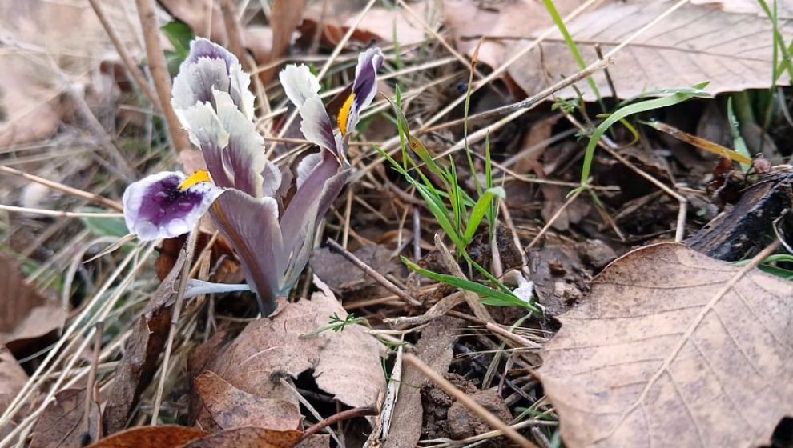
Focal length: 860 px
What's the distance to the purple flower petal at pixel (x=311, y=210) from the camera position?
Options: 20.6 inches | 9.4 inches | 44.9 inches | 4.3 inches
9.4 inches

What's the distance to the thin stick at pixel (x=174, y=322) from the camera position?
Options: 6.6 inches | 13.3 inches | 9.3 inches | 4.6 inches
9.3 inches

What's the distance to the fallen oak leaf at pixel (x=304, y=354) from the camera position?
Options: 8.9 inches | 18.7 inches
8.9 inches

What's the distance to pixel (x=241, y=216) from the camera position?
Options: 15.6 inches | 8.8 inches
8.8 inches

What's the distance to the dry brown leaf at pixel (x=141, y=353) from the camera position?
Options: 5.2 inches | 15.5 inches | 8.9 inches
8.9 inches

